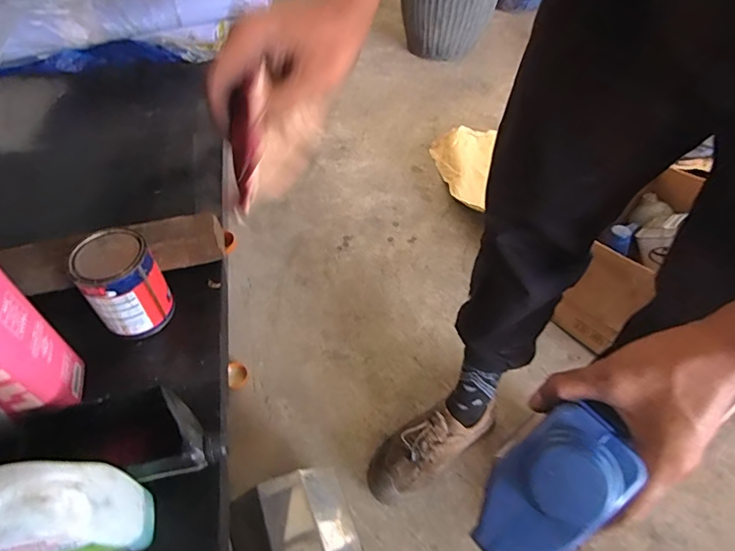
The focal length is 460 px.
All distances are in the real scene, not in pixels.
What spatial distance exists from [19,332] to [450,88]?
166.8 cm

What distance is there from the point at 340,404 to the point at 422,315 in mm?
291

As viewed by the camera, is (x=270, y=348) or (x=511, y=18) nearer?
(x=270, y=348)

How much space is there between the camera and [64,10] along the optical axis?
1169mm

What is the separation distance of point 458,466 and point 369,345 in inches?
12.86

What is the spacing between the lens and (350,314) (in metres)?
1.13

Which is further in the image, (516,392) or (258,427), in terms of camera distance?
(516,392)

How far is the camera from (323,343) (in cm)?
108.6

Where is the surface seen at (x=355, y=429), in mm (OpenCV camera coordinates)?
(-25, 317, 937)

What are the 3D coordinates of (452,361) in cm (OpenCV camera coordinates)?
(18.2, 18.8, 101.4)

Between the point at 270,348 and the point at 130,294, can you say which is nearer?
the point at 130,294

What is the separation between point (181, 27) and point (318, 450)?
3.714 ft

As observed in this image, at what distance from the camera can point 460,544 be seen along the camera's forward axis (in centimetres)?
80.9

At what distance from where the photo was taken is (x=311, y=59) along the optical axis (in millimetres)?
330

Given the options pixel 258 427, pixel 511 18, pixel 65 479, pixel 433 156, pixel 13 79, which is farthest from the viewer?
pixel 511 18

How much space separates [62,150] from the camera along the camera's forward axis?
1.02 m

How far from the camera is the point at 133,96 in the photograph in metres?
1.13

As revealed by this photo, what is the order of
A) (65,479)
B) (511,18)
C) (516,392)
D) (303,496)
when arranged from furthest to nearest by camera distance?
1. (511,18)
2. (516,392)
3. (303,496)
4. (65,479)

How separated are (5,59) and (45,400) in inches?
41.20

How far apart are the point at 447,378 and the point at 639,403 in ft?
2.18

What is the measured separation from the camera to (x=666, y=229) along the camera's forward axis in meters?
1.00

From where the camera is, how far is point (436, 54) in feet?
6.24

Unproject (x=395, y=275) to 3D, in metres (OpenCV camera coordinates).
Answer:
(0.069, 0.003, 1.189)
